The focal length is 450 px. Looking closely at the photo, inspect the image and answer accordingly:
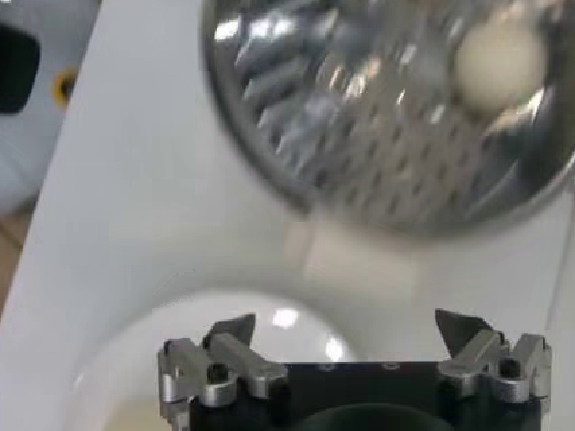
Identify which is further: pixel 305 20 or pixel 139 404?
pixel 139 404

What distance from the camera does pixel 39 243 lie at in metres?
0.446

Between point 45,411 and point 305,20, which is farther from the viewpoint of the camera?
point 45,411

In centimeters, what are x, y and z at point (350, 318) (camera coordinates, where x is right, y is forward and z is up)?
(7.1, 48.9, -11.5)

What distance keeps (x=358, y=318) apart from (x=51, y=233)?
324 millimetres

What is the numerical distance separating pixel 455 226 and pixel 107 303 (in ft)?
1.127

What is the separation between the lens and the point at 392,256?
28.9 centimetres

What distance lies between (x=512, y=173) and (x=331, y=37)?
177 millimetres

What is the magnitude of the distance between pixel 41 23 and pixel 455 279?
2.992 ft

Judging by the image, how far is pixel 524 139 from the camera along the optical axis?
0.343 m

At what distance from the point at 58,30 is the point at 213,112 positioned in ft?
2.114

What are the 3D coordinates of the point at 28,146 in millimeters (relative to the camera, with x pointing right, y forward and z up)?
(-512, 928, 138)

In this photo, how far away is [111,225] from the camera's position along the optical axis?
45.6 centimetres

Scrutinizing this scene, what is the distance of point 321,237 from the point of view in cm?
28.4

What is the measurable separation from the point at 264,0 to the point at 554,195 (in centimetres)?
25.2

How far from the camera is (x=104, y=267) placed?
0.454 m

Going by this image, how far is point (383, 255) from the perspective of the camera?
0.288 meters

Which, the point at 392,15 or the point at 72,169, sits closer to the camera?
the point at 392,15

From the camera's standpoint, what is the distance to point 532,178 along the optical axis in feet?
1.031

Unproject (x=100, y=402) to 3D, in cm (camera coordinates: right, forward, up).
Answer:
(-17.8, 43.8, -17.8)

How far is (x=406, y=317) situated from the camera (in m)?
0.498
